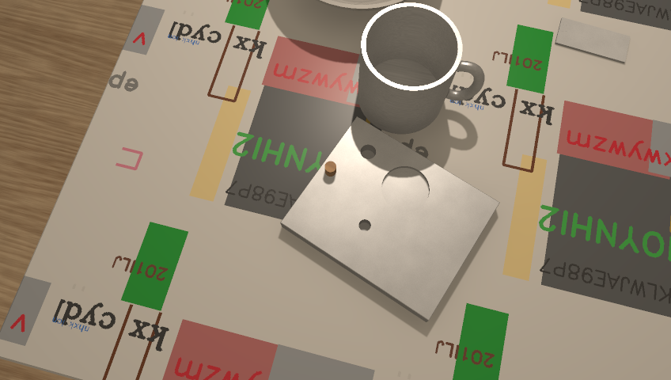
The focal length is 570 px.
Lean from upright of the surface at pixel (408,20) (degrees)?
0
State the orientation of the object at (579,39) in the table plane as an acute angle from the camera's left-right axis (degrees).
19
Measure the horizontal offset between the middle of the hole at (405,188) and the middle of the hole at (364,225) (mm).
53
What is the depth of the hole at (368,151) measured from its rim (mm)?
14
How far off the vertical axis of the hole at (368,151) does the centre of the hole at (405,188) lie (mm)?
51
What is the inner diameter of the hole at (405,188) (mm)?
46
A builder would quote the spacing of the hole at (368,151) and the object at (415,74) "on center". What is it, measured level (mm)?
78
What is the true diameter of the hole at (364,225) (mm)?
11
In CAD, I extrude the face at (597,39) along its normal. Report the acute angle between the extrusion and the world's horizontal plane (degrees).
90
